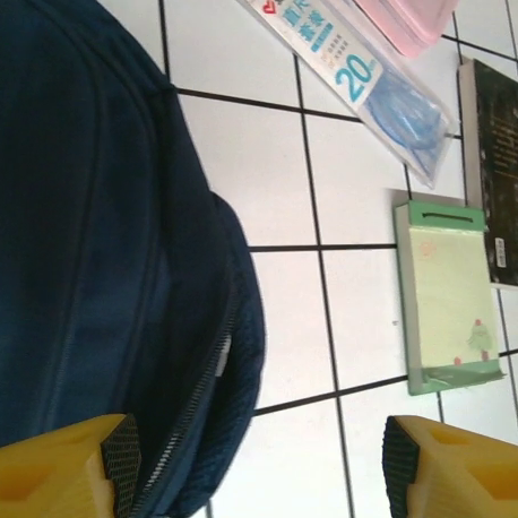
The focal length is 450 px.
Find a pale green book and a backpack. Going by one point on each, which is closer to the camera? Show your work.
Pale green book: at (450, 317), depth ~ 34.5 cm
Backpack: at (41, 310), depth ~ 16.2 cm
Compare the depths: 16.2 < 34.5
Closer to the camera: backpack
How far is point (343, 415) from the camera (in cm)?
30.0
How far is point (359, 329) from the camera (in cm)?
31.7
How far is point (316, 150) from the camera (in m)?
0.32
